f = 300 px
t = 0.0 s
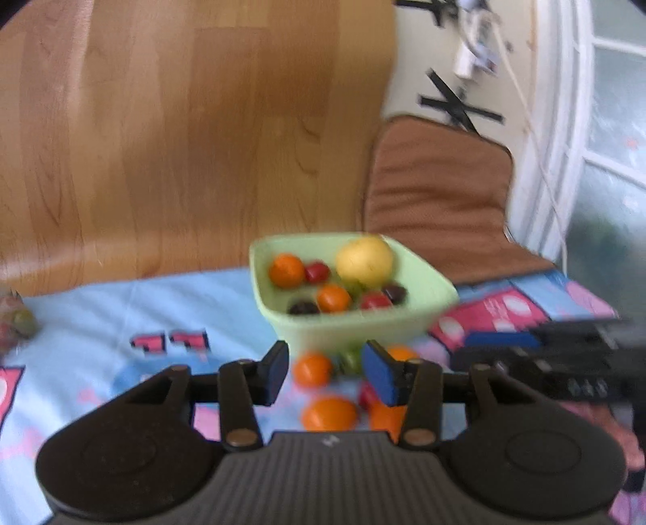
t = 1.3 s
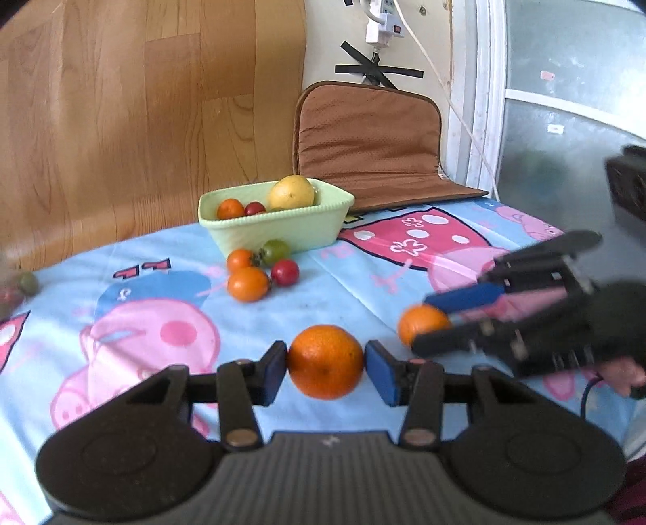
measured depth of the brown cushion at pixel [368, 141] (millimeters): 558
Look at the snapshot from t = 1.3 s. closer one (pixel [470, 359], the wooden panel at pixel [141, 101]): pixel [470, 359]
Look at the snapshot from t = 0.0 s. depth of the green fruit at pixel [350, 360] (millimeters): 216
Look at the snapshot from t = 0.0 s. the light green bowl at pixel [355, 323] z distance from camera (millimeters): 211
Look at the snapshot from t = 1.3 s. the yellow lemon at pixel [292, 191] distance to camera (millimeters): 380
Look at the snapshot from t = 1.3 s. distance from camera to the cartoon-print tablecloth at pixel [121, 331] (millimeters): 211
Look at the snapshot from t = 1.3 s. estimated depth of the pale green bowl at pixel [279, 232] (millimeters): 300
